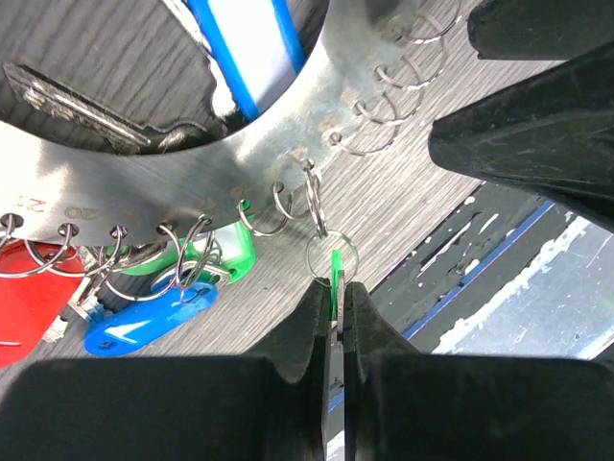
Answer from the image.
Toward which side of the image, left or right, must the blue key move to be horizontally centred? -> right
how far and which way, in camera directions (left/right, up/down, forward/back), is the blue key at pixel [148, 319] from the red tag at pixel [11, 307]? Use m. A rough figure will do. Positive means left and down and forward. -> -0.03, +0.01, +0.02
